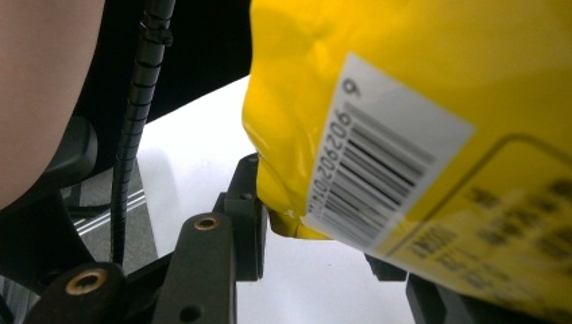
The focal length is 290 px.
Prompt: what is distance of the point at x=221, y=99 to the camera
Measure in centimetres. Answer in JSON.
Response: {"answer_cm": 37.6}

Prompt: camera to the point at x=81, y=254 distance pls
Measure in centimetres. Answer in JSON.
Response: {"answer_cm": 32.2}

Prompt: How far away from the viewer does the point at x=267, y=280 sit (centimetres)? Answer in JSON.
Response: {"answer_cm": 21.8}

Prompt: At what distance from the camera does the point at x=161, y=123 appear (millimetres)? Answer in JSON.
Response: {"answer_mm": 372}

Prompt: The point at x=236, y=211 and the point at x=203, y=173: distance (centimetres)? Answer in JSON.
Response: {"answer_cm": 23.0}

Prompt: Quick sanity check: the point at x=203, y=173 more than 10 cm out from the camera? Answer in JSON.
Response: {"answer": true}

